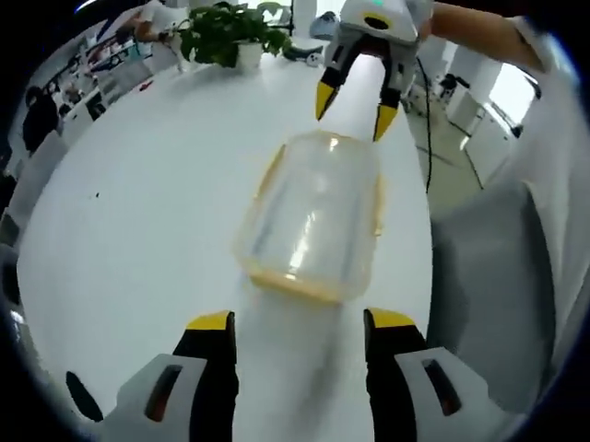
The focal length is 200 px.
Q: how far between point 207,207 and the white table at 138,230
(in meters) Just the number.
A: 0.115
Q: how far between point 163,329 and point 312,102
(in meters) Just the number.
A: 0.499
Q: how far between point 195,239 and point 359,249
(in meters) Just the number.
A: 0.197
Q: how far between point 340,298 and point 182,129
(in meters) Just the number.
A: 0.412
